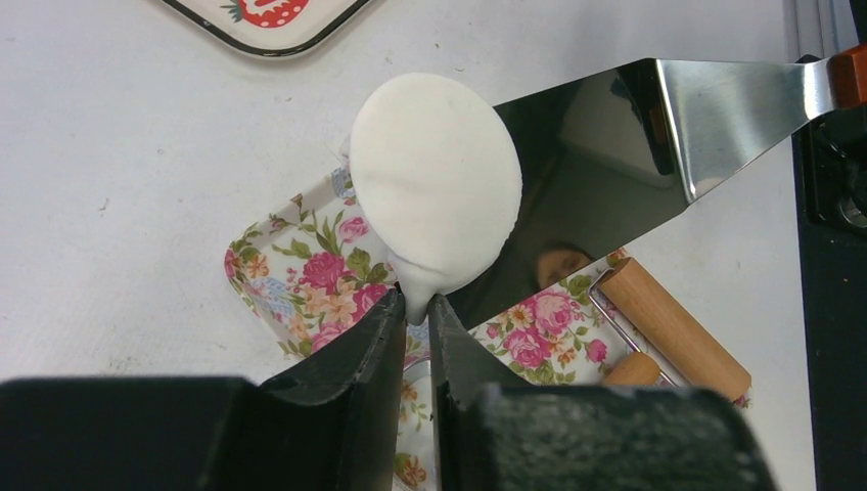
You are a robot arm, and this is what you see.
Input: To touch the shiny spatula blade at [636, 135], would the camera have to travel farther than the brown wooden roller at [648, 306] is from it?
Output: No
Input: In a re-render with exponential distance fog, which would show weaker contrast, the brown wooden roller at [648, 306] or the shiny spatula blade at [636, 135]?
Output: The brown wooden roller
